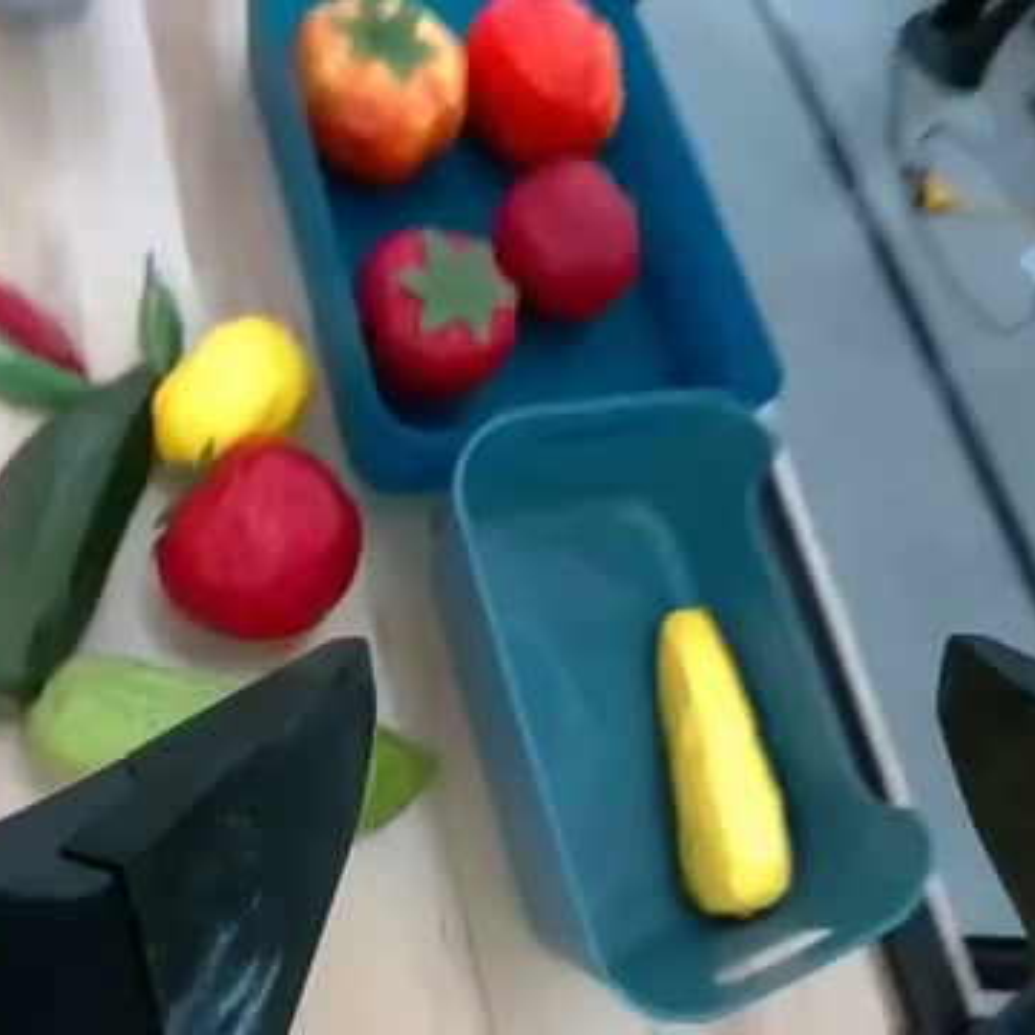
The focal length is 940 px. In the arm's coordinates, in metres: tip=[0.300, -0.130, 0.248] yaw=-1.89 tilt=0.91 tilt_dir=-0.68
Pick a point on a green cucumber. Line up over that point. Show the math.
Green cucumber: at (15, 616)
Where the gripper would land: (302, 890)
Gap right in the picture ~ -0.101 m
Gap up in the picture ~ 0.070 m
Picture right, in the arm's axes = (cos(yaw), sin(yaw)) = (cos(-1.89), sin(-1.89)) = (-0.314, -0.949)
Picture up, in the arm's axes = (-sin(yaw), cos(yaw)) = (0.949, -0.314)
Move = gap right * picture right + gap up * picture up = -0.101 * (-0.314, -0.949) + 0.070 * (0.949, -0.314) = (0.098, 0.074) m
Target = tip + move = (0.300, -0.130) + (0.098, 0.074) = (0.398, -0.056) m
Length of the move = sqrt(0.098**2 + 0.074**2) = 0.123 m
Lined up already (within 0.02 m)? 0.123 >= 0.02, so no
